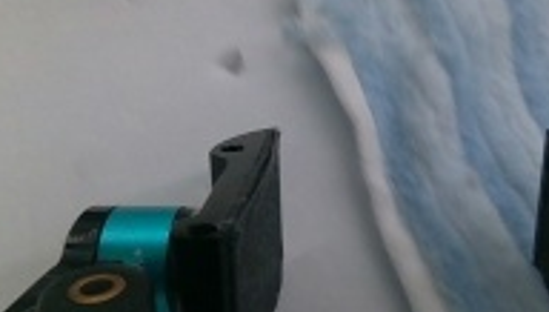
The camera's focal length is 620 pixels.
the spot at pixel (x=4, y=196) depth value: 12.2 cm
depth to the spot at pixel (x=384, y=61): 13.5 cm
distance camera to the spot at pixel (x=370, y=124): 12.6 cm
3D distance between the spot at pixel (x=398, y=201) and the spot at pixel (x=418, y=32): 4.3 cm
the spot at pixel (x=98, y=173) distance from the spot at pixel (x=370, y=124): 5.4 cm
the spot at pixel (x=398, y=201) depth: 11.7 cm
the spot at pixel (x=144, y=135) depth estimate: 12.7 cm
